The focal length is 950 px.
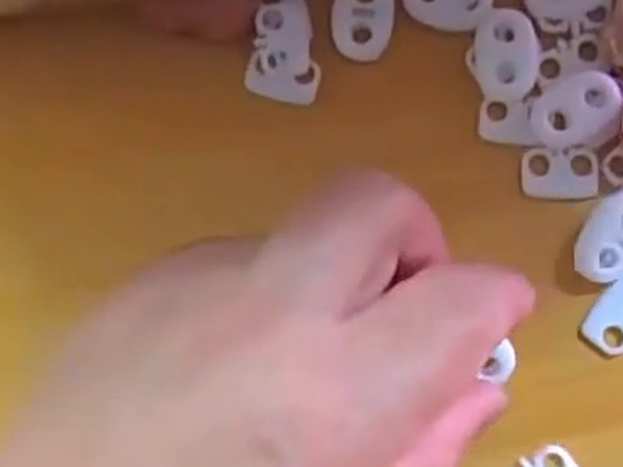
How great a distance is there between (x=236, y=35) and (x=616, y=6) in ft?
0.307

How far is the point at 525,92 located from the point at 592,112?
0.017m

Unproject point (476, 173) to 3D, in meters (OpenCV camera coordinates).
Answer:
(0.040, -0.015, 0.230)

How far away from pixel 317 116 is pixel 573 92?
0.207ft

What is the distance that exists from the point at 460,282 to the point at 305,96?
0.076m

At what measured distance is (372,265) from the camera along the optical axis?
18.5cm

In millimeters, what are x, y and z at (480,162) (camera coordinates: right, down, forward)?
(41, -17, 230)

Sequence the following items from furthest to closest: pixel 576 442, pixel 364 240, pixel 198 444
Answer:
pixel 576 442
pixel 364 240
pixel 198 444

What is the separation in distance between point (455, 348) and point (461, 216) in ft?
0.202

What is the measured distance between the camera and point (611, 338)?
0.222m

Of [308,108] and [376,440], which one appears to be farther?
[308,108]

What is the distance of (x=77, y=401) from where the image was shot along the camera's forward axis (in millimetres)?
175

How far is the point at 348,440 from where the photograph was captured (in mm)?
159

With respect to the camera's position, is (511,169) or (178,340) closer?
(178,340)

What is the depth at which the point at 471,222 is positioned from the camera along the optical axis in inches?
9.01

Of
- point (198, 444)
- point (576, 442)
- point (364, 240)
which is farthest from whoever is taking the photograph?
point (576, 442)

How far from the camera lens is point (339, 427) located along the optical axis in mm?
159

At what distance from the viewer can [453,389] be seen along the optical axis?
0.174m

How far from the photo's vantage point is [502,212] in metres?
0.228

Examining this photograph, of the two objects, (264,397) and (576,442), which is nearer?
(264,397)

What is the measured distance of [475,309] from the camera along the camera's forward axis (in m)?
0.182

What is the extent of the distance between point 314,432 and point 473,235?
0.286 ft

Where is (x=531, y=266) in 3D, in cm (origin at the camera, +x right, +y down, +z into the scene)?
(5.4, 0.8, 22.8)
